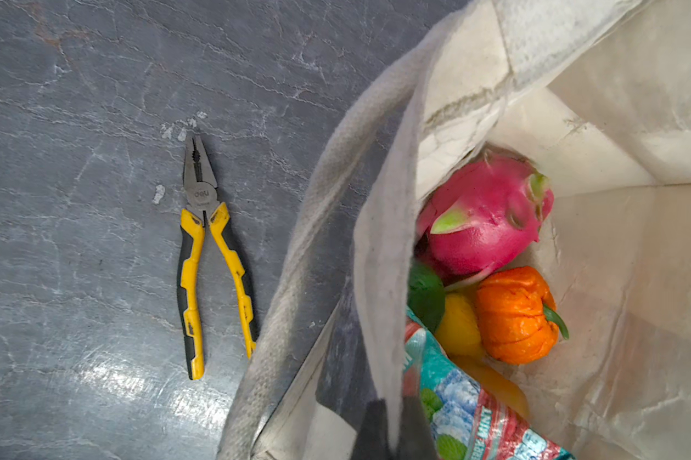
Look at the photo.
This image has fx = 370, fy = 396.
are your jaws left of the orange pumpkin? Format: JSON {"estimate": true}
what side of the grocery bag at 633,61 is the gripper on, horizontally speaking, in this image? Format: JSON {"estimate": "left"}
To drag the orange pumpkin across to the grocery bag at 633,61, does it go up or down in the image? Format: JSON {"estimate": "up"}
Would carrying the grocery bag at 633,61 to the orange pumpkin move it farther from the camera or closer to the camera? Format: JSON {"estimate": "farther"}
